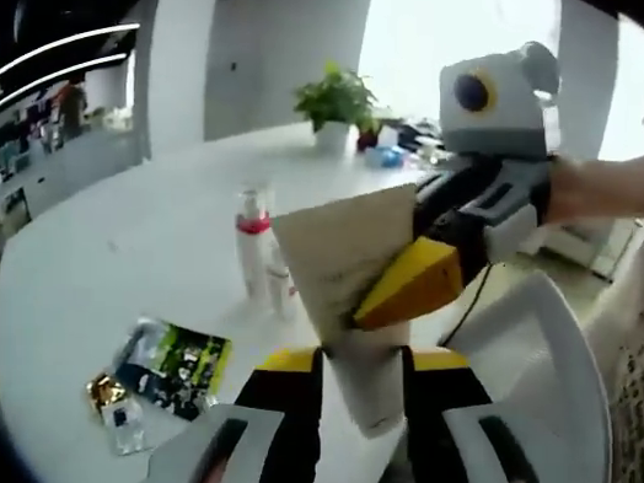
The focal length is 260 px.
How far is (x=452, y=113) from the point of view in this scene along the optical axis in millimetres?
136

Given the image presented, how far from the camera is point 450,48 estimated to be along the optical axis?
5.144 feet

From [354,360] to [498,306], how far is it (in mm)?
225

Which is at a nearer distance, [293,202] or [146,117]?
[293,202]

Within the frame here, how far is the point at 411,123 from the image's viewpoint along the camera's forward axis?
130.4cm

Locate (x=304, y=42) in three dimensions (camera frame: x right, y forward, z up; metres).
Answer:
(-0.255, 2.124, 2.047)

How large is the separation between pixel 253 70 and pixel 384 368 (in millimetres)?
3236

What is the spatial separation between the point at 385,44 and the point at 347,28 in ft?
1.429

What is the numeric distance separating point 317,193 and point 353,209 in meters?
0.582

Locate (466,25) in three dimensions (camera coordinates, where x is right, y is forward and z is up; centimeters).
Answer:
(115.9, 138.0, 186.0)

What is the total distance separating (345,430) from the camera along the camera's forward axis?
0.696 feet

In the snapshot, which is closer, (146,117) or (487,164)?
(487,164)

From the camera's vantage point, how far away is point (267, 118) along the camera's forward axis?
2.741 metres

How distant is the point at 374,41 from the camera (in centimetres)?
185.0

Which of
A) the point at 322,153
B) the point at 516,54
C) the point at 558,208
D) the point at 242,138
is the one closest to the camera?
the point at 516,54

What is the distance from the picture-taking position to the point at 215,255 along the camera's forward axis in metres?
0.434

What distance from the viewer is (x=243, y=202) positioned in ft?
0.891

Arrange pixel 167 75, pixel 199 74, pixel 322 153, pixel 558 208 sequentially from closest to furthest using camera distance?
pixel 558 208 < pixel 322 153 < pixel 167 75 < pixel 199 74

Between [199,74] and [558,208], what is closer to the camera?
[558,208]

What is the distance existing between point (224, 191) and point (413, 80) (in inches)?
80.69

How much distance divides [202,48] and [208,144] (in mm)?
1958

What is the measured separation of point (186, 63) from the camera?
1930 millimetres

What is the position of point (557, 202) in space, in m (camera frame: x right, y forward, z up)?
(0.147, 0.113, 0.024)
